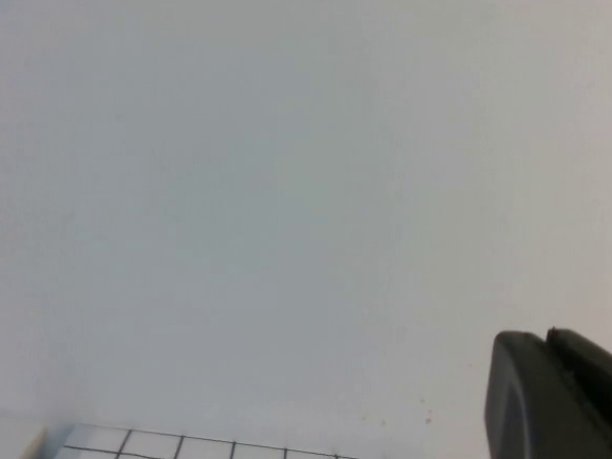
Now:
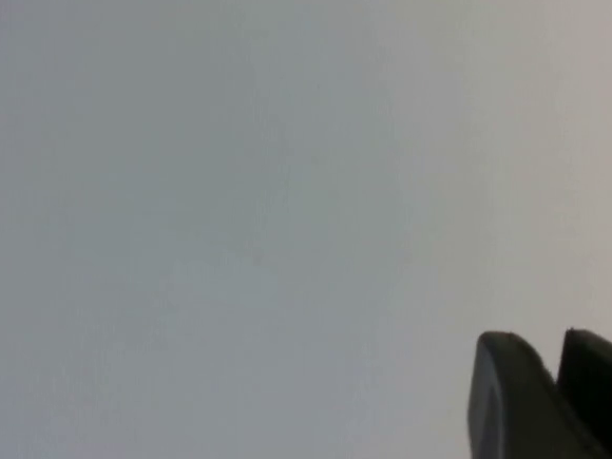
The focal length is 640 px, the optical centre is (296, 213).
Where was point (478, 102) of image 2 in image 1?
out of view
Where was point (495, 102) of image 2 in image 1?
out of view
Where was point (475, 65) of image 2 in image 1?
out of view
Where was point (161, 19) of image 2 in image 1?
out of view
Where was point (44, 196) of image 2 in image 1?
out of view
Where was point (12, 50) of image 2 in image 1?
out of view
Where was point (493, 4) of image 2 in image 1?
out of view
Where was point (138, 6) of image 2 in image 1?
out of view
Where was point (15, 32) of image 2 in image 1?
out of view
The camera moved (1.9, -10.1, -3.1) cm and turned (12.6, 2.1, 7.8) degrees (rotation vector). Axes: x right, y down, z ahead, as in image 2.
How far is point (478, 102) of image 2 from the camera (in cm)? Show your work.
Match in image 1: out of view, so can't triangulate
Depth ~ 39.4 cm
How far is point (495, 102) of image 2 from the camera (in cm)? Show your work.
Match in image 1: out of view, so can't triangulate
Depth ~ 39.4 cm
